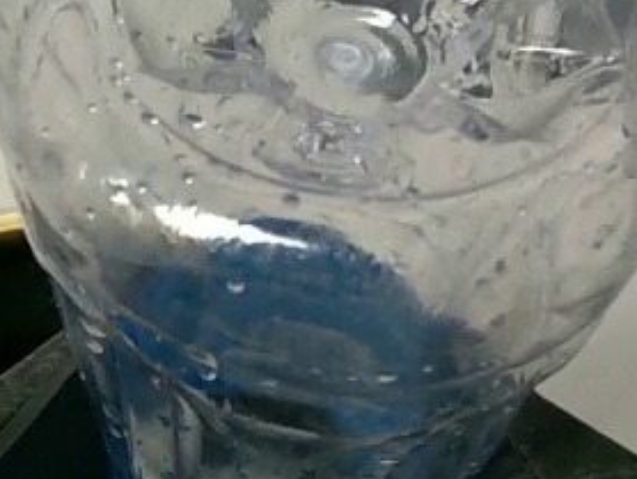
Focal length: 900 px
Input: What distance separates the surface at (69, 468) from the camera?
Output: 11.6 cm.
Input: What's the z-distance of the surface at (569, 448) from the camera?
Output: 9.0 cm.
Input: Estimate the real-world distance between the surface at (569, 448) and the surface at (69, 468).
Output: 6.3 cm.
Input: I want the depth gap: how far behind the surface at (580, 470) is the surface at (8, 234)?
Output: 15.4 cm.
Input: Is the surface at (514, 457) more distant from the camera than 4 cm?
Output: Yes.
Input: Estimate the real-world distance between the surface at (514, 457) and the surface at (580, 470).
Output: 0.8 cm.
